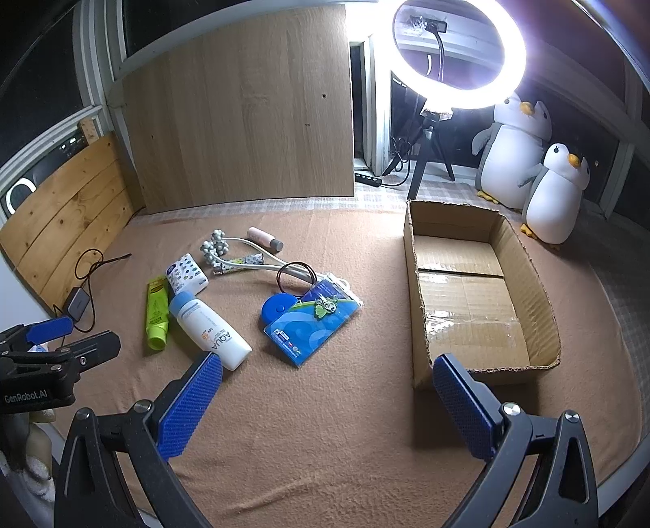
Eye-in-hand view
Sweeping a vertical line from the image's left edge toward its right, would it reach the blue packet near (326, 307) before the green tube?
no

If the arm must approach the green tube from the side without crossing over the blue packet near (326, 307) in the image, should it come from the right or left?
left

